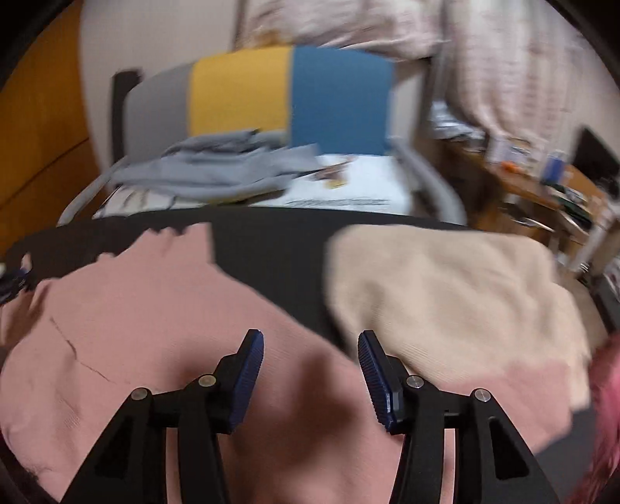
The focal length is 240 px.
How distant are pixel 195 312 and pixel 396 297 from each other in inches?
7.92

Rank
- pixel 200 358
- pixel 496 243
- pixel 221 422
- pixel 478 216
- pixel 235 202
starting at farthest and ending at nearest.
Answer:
pixel 478 216
pixel 235 202
pixel 496 243
pixel 200 358
pixel 221 422

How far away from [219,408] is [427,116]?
4.025ft

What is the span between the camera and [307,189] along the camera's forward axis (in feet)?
2.03

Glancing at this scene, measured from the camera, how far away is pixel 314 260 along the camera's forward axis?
31.0 cm

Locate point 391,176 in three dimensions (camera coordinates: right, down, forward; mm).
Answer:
(254, -298, 664)

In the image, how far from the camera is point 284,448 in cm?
13.5

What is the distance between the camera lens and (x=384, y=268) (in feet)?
0.82

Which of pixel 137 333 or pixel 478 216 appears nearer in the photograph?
pixel 137 333

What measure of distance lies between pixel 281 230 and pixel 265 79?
2.207 ft

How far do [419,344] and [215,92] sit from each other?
3.087ft

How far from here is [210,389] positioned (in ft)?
0.23

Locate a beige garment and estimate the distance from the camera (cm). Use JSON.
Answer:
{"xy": [446, 302], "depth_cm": 20.9}

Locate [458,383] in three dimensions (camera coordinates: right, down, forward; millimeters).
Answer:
(136, 100, 168)

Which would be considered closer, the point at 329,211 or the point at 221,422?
the point at 221,422

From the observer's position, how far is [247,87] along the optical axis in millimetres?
628

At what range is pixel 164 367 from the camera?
0.18m

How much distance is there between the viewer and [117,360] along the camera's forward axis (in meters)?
0.17
